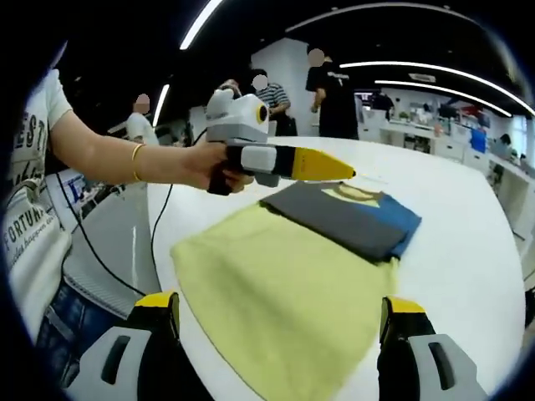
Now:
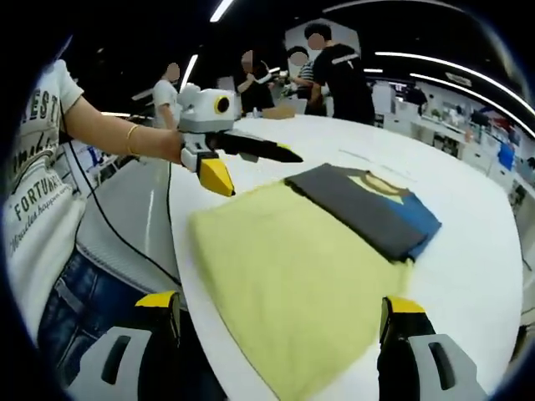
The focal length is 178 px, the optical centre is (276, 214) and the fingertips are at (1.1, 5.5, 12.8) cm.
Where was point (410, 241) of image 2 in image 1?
[391, 241]
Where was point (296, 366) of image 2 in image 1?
[297, 378]
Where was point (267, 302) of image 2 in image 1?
[256, 320]
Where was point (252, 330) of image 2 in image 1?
[245, 350]
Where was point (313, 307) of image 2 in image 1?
[303, 319]
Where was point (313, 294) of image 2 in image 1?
[302, 306]
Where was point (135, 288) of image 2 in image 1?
[124, 319]
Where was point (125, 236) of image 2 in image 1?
[111, 268]
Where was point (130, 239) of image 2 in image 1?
[116, 271]
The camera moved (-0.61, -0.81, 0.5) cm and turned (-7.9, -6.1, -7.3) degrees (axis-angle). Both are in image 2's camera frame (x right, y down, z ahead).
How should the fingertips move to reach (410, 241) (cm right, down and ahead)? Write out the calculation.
Same point in image 1: (391, 241)
Lens distortion: too large to triangulate
Estimated depth ≈ 22.0 cm
Right of the camera ≈ 21.3 cm
Down from the camera ≈ 4.2 cm
Offset = (right, down, depth) − fingertips = (21.3, 4.2, 22.0) − (1.1, 5.5, 12.8) = (20.2, -1.3, 9.2) cm
Between the fingers? no
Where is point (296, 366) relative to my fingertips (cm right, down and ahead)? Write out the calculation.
Same point in image 1: (297, 378)
Lens distortion: too large to triangulate
Estimated depth ≈ 12.8 cm
Right of the camera ≈ 2.0 cm
Down from the camera ≈ 15.1 cm
Offset = (right, down, depth) − fingertips = (2.0, 15.1, 12.8) − (1.1, 5.5, 12.8) = (0.9, 9.6, 0.0) cm
Between the fingers? no
